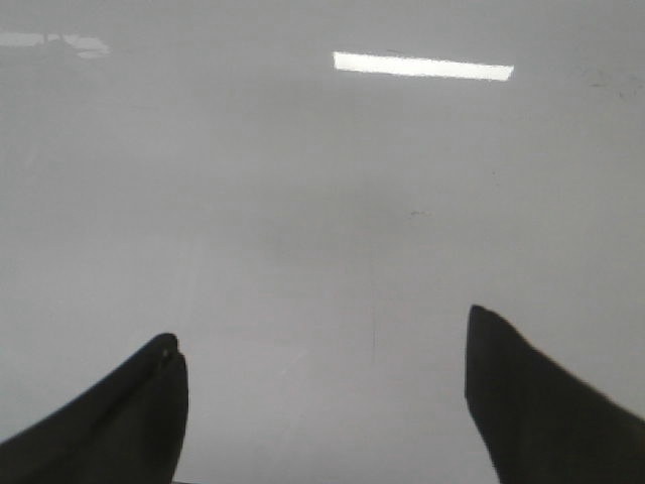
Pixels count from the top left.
Q: How far into the scene is the point at (522,50), counting from the camera (centimeters)? Digits only.
A: 28.9
Q: Between the point at (409,42) and the point at (110,427), which is at greater depth?
A: point at (409,42)
Q: I'd like the distance from the camera to the point at (221,37). Answer in centimeters. Digits only.
A: 30.8
Q: Which one is closer to the lens, the point at (480,372) or the point at (555,344), in this image?
A: point at (480,372)
Q: What distance separates the point at (369,357) from the camera (centimeters)? Digits only.
A: 36.0
Q: distance from the point at (555,344) to the point at (221,37) (centimeters)? Digits only.
A: 29.7
Q: Next, the distance between the point at (110,427) and the point at (480,372). Answer in centimeters. Digits only.
A: 7.4
